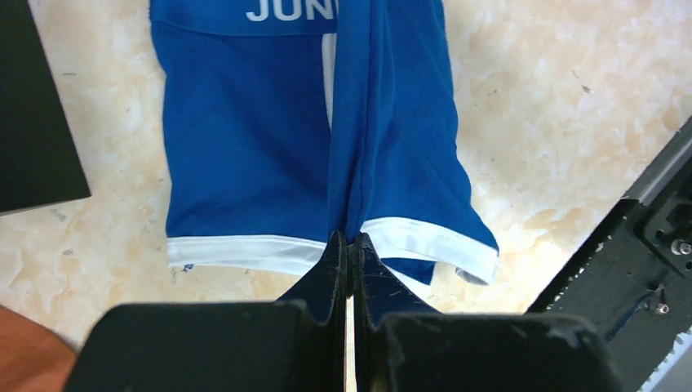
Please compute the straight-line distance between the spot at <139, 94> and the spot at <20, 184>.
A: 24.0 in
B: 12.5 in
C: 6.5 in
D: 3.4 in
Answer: D
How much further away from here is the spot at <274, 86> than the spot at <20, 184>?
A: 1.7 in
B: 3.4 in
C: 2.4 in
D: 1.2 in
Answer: C
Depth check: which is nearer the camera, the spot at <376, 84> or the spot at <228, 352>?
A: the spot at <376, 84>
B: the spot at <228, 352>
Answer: B
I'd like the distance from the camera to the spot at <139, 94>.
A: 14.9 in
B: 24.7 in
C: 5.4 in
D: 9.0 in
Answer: D
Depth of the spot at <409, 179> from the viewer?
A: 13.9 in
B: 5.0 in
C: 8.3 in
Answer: C
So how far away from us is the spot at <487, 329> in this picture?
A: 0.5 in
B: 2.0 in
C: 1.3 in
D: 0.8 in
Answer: C
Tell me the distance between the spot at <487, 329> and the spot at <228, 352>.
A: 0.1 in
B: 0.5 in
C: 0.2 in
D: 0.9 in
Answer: D
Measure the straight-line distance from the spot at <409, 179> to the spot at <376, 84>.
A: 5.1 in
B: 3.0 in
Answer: B
